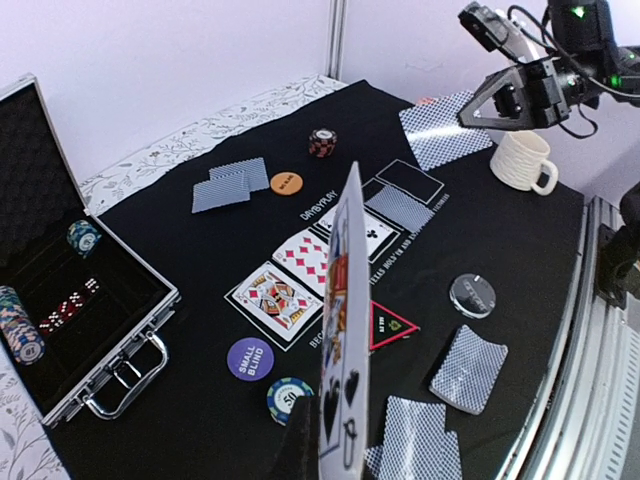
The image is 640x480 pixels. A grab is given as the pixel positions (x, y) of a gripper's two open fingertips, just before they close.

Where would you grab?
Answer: [[303, 146], [340, 149]]

